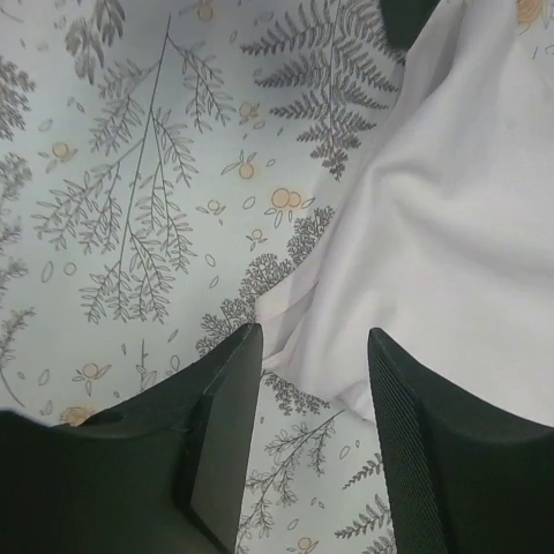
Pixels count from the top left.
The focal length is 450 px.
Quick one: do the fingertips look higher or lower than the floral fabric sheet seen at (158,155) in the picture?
Lower
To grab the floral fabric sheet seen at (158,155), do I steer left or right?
Left
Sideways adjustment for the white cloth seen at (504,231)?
Right: 10.3 cm
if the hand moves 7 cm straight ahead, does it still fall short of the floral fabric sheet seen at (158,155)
Yep
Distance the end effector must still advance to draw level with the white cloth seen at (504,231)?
Roughly 9.5 cm
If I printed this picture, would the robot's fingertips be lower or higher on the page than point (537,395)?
Higher
